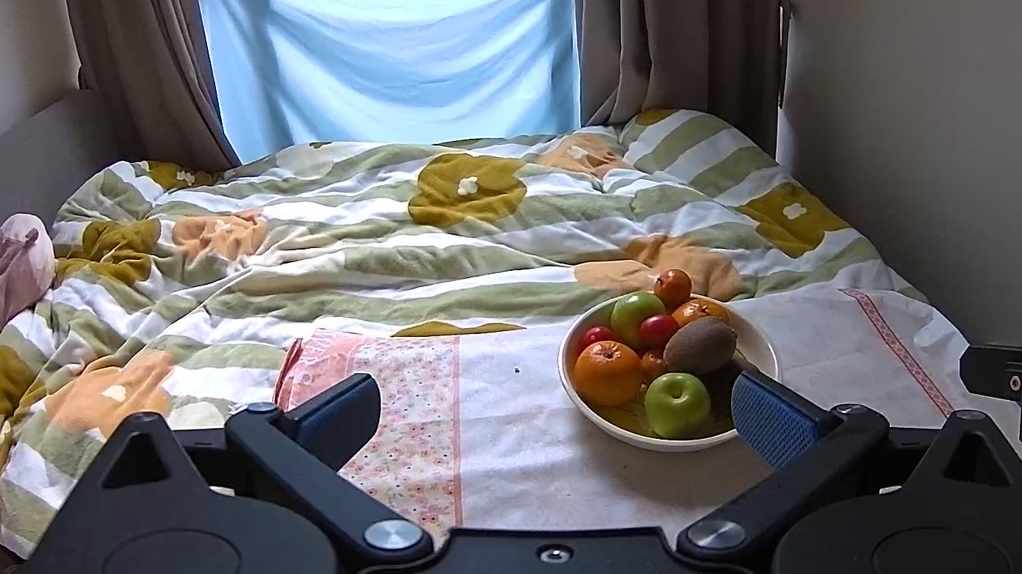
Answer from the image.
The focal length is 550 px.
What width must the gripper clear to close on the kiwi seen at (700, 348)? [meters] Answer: approximately 0.062 metres
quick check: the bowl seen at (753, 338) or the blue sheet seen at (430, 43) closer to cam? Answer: the bowl
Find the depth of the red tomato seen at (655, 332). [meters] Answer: approximately 0.473 metres
